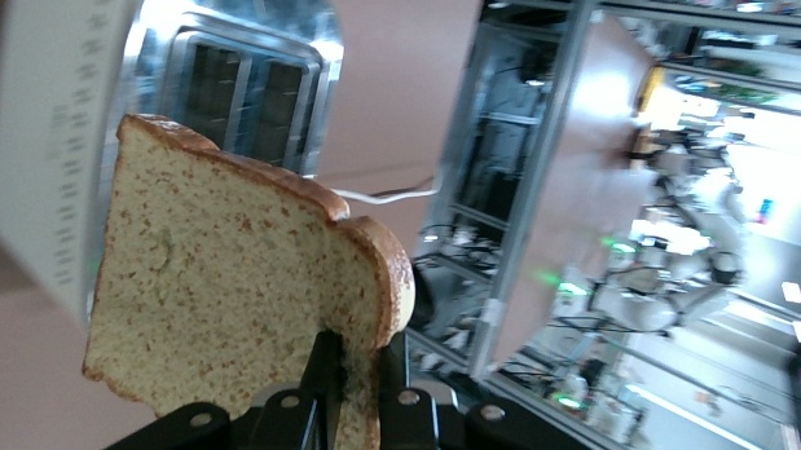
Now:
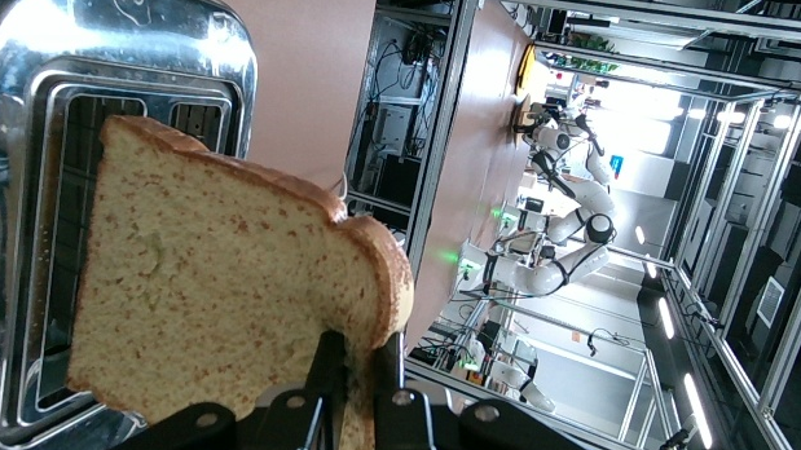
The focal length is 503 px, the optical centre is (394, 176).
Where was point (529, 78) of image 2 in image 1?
[653, 101]
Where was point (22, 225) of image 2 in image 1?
hidden
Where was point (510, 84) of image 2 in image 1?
[629, 106]
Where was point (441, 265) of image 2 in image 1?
[538, 286]
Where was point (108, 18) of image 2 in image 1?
out of view
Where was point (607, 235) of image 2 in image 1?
[730, 276]
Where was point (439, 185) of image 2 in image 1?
[538, 202]
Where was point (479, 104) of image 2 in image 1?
[589, 122]
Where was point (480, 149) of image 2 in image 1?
[589, 170]
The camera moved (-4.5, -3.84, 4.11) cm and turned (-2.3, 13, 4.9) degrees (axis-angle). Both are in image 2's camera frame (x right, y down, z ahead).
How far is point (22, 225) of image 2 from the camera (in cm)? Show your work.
Same point in image 1: hidden, so can't triangulate
Depth by eye ≈ 18.3 cm
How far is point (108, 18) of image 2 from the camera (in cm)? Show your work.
Same point in image 1: out of view, so can't triangulate
Depth by eye ≈ 19.3 cm
